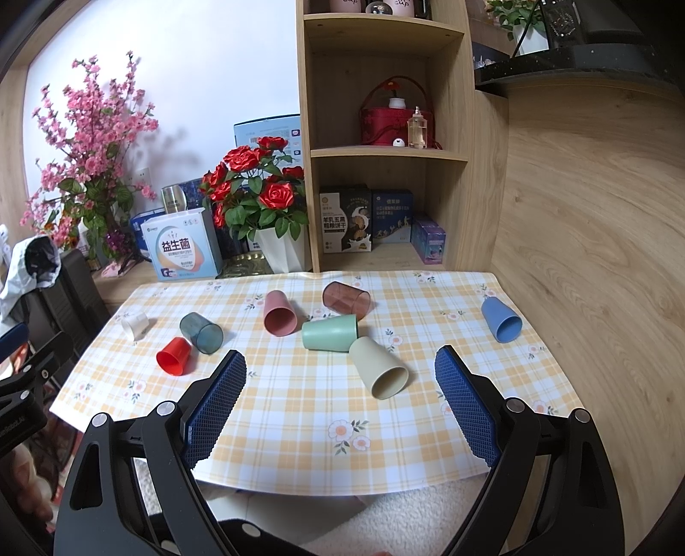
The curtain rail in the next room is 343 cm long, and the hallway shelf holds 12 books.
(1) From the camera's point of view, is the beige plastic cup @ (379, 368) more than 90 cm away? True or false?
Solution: false
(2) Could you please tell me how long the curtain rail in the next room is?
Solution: 343 cm
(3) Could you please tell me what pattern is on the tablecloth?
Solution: Plaid with flowers
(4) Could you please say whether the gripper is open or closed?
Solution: The gripper is open.
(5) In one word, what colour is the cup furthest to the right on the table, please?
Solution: Blue
